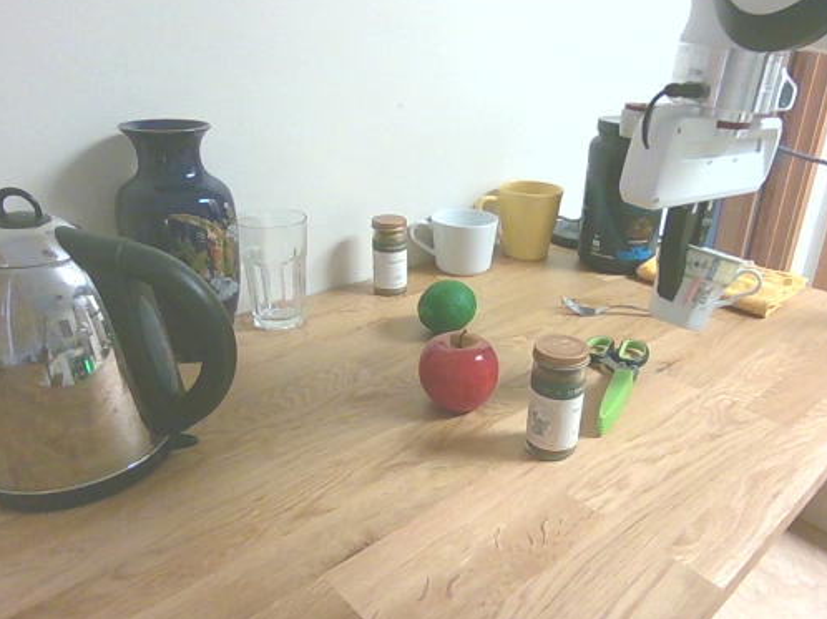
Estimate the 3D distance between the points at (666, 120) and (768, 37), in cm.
10.3
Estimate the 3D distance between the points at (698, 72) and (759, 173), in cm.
15.0
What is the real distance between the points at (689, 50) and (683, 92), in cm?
4.3
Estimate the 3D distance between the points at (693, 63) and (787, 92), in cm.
10.7
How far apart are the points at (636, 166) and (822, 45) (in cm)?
14.9
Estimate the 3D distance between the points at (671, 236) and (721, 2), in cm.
22.5
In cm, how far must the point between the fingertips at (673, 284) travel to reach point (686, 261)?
3.1
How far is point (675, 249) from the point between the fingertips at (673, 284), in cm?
4.2
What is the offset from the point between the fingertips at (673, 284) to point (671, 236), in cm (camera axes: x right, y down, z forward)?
-1.1, -4.3, -3.0
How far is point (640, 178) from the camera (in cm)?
52.5
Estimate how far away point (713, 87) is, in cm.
52.5
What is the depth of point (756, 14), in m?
0.405
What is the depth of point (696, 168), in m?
0.550
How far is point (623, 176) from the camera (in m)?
0.537
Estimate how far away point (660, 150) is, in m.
0.510
